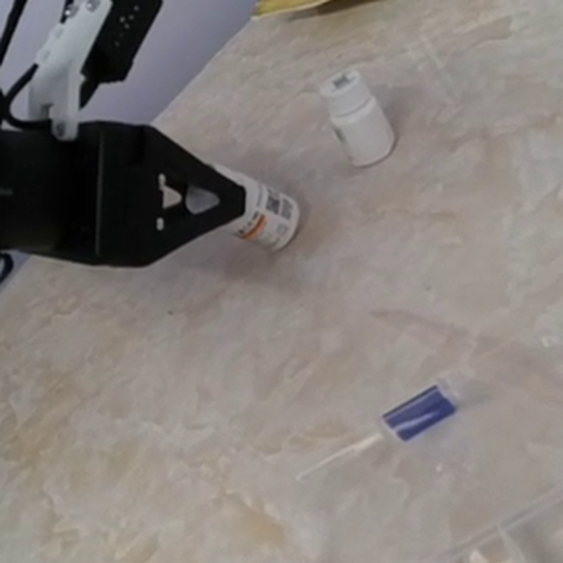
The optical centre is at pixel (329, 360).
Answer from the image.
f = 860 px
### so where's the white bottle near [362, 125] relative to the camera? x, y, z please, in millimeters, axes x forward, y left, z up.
(470, -18, 131)

